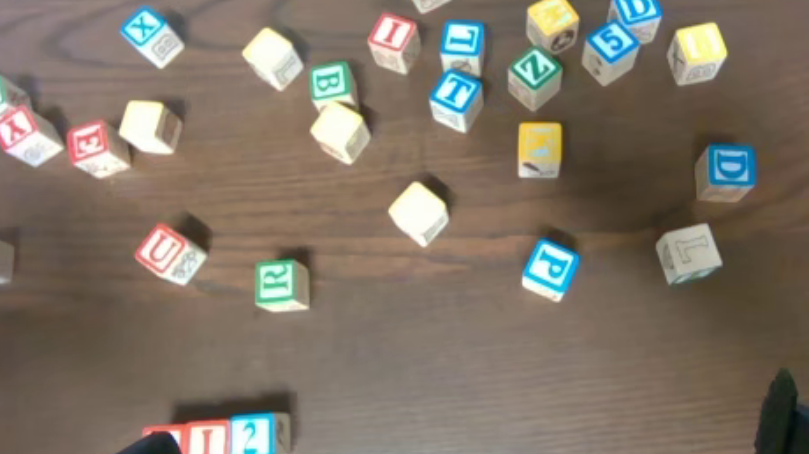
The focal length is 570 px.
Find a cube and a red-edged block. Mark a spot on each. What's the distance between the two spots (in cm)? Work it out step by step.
Cube: at (686, 245), depth ≈ 37.8 cm
Red-edged block: at (206, 432), depth ≈ 37.3 cm
Gap across the image ≈ 34.0 cm
Depth gap = 37.8 − 37.3 = 0.5 cm
Distance = √(gap across the image² + depth gap²) = √(34.0² + 0.5²) = 34.0 cm
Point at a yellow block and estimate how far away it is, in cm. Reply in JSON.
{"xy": [554, 14], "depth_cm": 43.6}
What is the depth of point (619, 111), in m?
0.443
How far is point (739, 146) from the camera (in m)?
0.395
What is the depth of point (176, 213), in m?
0.452
